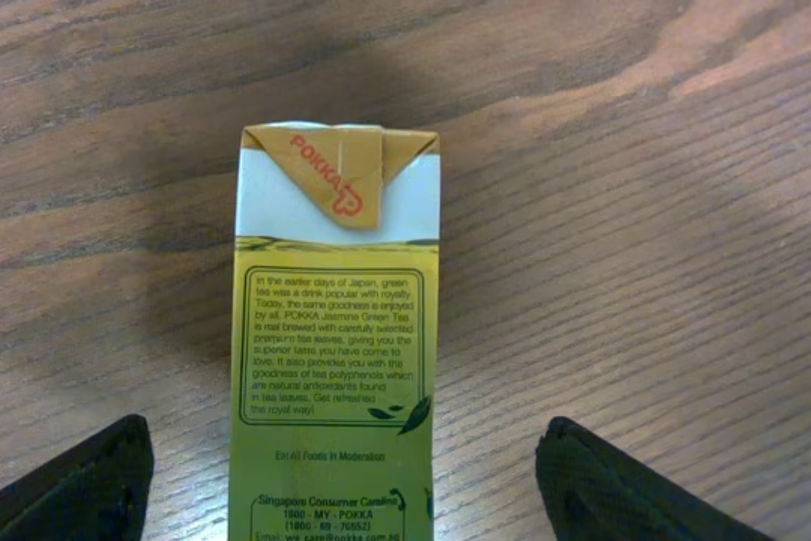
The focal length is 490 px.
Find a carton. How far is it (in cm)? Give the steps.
Position in the image: (340, 182)
Endpoints: (234, 331), (436, 336)
Span in pixels = √((436 − 234)² + (336 − 331)²) = 202 px
Actual span ≈ 3.6 cm
Depth = focal length × actual span ÷ span in pixels = 490 × 3.6 ÷ 202 = 8.7 cm
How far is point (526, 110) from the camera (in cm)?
15.1
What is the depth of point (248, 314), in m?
0.09
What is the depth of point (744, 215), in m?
0.16
